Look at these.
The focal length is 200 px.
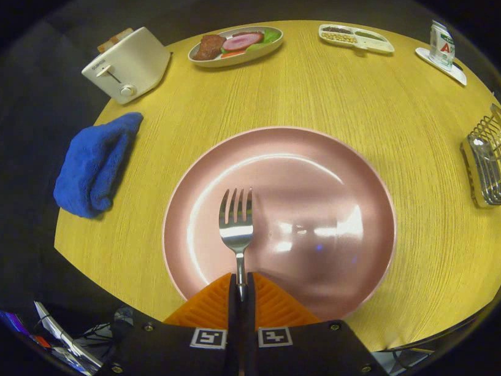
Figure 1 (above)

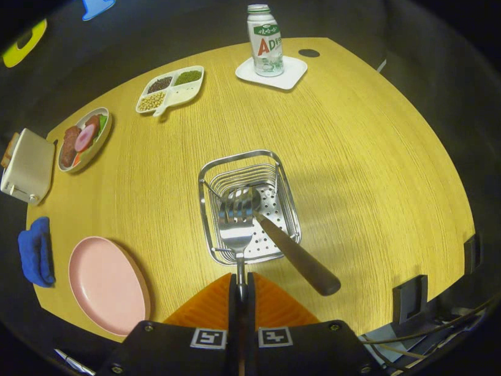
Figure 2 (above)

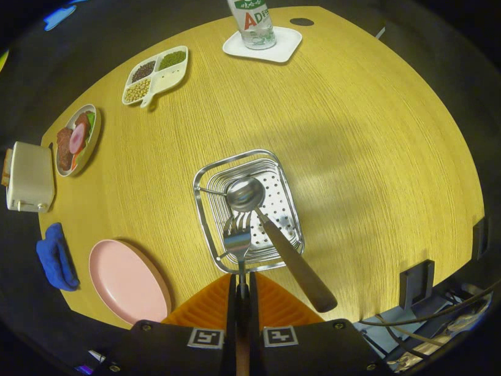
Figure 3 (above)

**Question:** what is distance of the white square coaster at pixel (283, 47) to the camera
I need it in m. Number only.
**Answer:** 0.268

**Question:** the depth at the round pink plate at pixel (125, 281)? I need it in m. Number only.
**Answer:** 0.273

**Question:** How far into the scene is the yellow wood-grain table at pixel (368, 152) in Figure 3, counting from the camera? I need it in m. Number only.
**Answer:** 0.231

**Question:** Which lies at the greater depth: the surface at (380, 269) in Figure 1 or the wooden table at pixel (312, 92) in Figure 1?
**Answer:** wooden table at pixel (312, 92) in Figure 1

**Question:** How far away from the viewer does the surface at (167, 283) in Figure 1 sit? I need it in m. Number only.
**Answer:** 0.181

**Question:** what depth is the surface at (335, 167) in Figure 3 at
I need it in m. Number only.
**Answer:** 0.239

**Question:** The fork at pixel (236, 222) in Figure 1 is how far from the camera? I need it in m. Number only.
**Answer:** 0.152

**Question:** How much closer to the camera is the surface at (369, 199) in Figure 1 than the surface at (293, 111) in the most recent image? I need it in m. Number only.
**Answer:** 0.112

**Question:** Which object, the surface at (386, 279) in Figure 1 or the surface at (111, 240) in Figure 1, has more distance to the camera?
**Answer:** surface at (111, 240) in Figure 1

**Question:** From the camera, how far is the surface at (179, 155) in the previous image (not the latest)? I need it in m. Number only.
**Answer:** 0.307

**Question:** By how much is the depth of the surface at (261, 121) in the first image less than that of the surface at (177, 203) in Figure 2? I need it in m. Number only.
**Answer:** 0.046

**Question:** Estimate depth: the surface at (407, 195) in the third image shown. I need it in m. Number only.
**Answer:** 0.211

